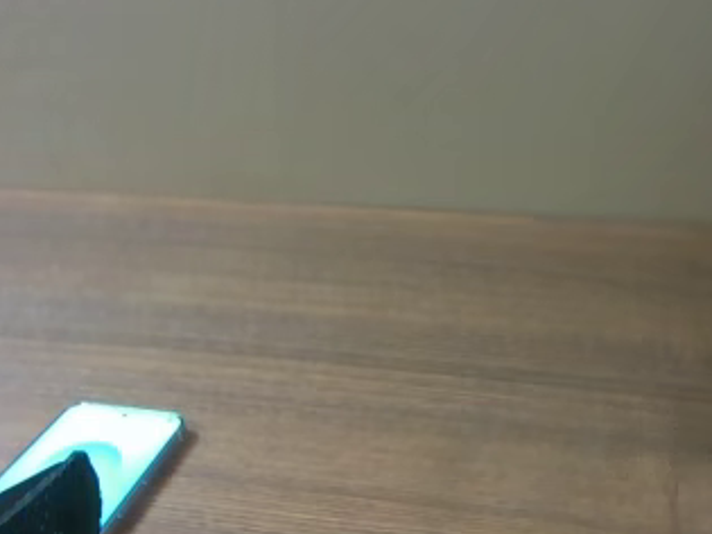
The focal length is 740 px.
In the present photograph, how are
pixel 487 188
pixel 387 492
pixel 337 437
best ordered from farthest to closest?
1. pixel 487 188
2. pixel 337 437
3. pixel 387 492

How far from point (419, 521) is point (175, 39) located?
0.46 meters

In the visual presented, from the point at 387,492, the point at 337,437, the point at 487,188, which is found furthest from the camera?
the point at 487,188

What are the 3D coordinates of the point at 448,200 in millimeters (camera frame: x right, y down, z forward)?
(83, -59, 641)

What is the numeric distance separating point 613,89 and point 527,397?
0.29m

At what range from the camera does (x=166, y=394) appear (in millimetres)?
434

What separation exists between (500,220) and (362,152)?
0.13m

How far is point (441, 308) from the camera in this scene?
497mm

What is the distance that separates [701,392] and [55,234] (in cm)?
50.9

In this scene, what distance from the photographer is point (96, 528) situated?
0.334ft

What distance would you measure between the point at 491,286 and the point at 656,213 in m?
0.19

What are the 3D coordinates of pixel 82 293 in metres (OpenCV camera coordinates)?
(-0.189, 0.017, 0.546)

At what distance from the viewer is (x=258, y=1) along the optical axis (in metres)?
0.60

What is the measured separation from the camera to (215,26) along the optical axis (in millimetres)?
618

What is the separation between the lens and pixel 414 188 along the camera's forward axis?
2.110 feet

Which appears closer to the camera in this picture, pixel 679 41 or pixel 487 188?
pixel 679 41

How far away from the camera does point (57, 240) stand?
0.63 m

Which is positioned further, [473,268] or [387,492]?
[473,268]

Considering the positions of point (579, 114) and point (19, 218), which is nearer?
point (579, 114)

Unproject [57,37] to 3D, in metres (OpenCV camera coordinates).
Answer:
(-0.253, -0.198, 0.657)

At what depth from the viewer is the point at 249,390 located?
1.418 ft

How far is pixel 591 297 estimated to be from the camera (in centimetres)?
49.6

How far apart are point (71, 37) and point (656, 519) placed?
1.939ft
